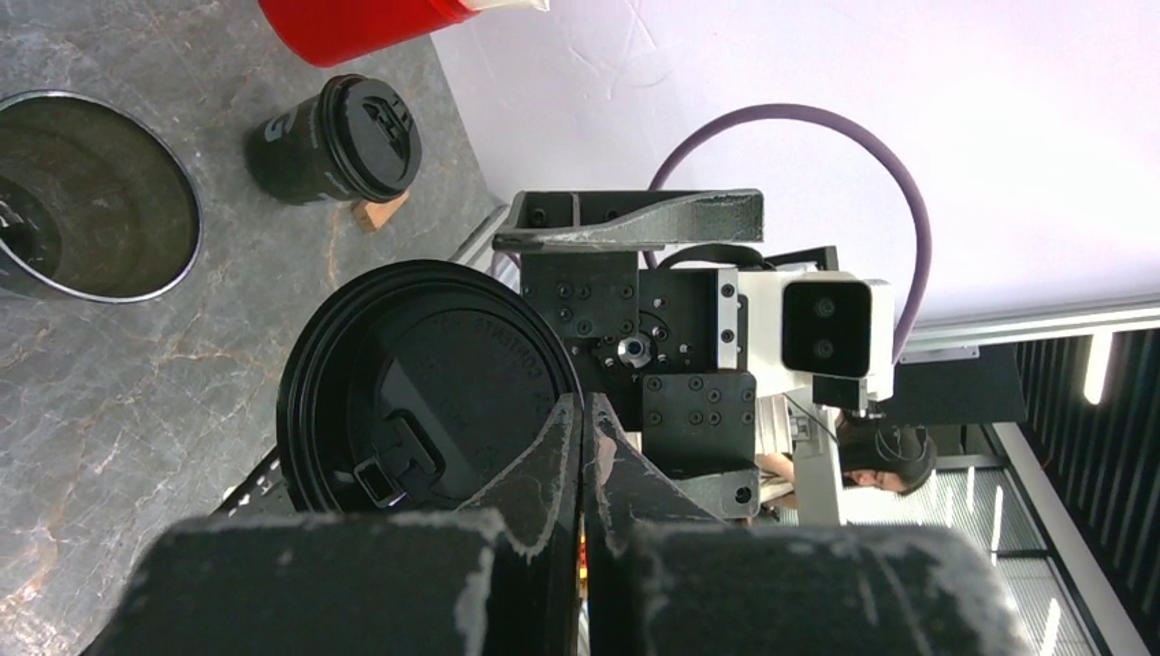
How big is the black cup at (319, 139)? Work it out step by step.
Actual size ≈ 12.3 cm
Edges: (246, 142), (418, 136)
Size in pixels = √((418 − 246)² + (142 − 136)²) = 172 px
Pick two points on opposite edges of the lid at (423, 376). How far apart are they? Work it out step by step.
Actual size ≈ 8.4 cm
Edges: (290, 494), (516, 295)
Size in pixels = √((516 − 290)² + (494 − 295)²) = 301 px
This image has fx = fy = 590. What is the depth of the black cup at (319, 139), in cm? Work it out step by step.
Distance = focal length × actual size ÷ size in pixels = 590 × 12.3 ÷ 172 = 42.2 cm
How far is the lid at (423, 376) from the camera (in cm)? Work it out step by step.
Distance = focal length × actual size ÷ size in pixels = 590 × 8.4 ÷ 301 = 16.5 cm
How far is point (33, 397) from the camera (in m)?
0.293
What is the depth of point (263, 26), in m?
0.459
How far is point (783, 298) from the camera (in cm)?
27.0
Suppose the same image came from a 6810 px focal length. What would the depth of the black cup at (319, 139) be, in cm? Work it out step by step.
Distance = focal length × actual size ÷ size in pixels = 6810 × 12.3 ÷ 172 = 487.0 cm
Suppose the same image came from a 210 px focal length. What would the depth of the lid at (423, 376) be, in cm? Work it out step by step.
Distance = focal length × actual size ÷ size in pixels = 210 × 8.4 ÷ 301 = 5.9 cm
